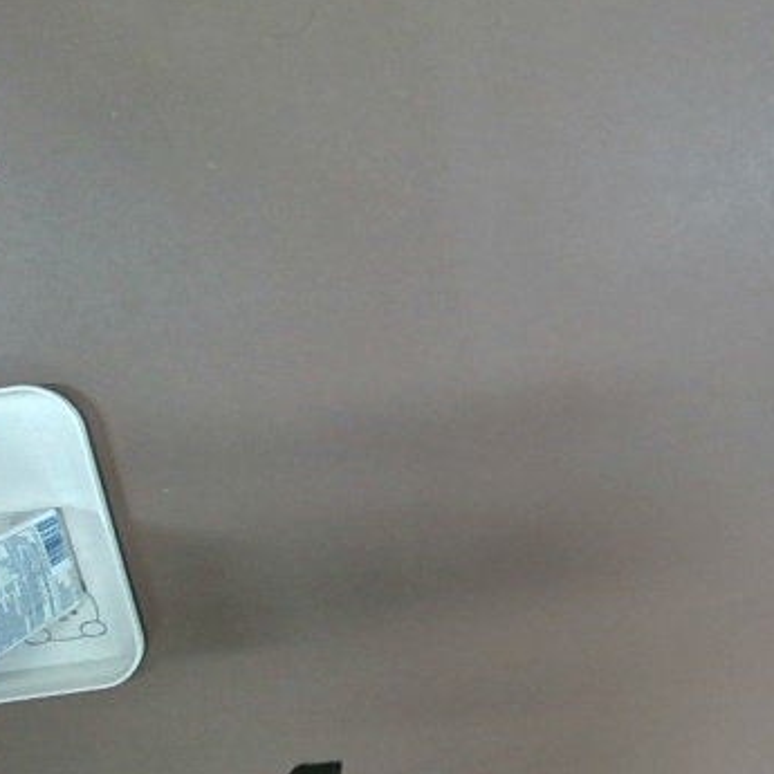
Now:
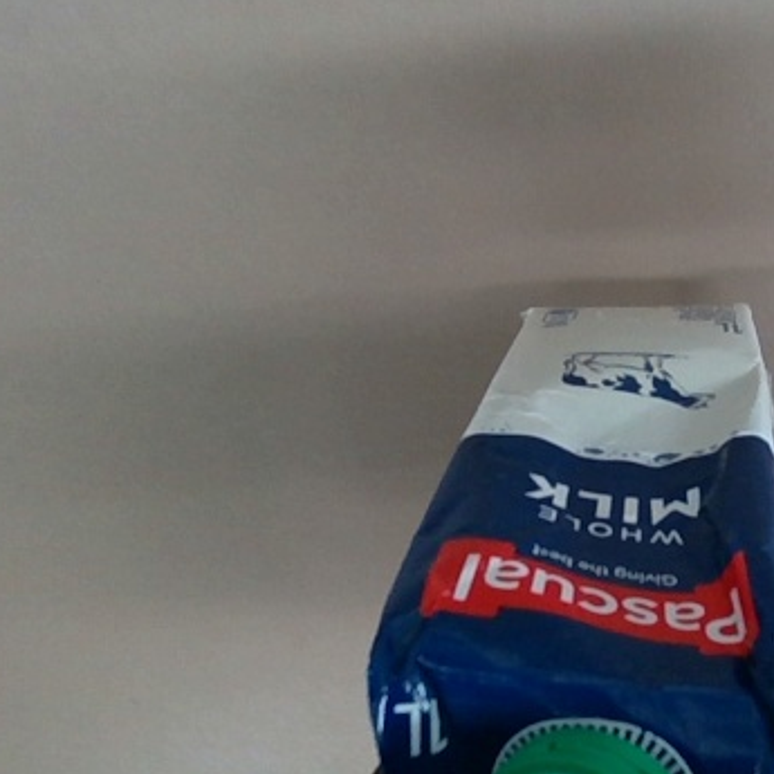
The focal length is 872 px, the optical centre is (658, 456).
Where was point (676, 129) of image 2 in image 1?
[707, 354]
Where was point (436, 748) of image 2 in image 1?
moved
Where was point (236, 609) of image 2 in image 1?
[404, 698]
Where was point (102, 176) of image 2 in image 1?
[369, 399]
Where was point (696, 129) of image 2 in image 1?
[718, 353]
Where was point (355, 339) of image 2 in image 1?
[515, 488]
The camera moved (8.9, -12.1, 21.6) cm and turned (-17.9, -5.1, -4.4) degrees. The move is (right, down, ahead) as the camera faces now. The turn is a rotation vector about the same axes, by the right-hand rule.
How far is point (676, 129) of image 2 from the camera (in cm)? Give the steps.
In image 1: (707, 354)
Lens distortion: small
With the camera's turn undone = (707, 354) rotated by (17.9, 5.1, 4.4) degrees = (814, 63)
Disparity in x = 814 - 676 = 138 px
Pixels from centre = 814 - 658 = 156 px
Depth = (focal length * move right - pixels from centre * move ahead) / disparity = (872 * 8.9 - 156 * 21.6) / 138 = (7760.8 - 3369.6) / 138 = 4391.2 / 138 = 31.8 cm
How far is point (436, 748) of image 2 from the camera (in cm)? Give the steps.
In image 1: it moved, so can't triangulate
Depth by eye: about 11.3 cm
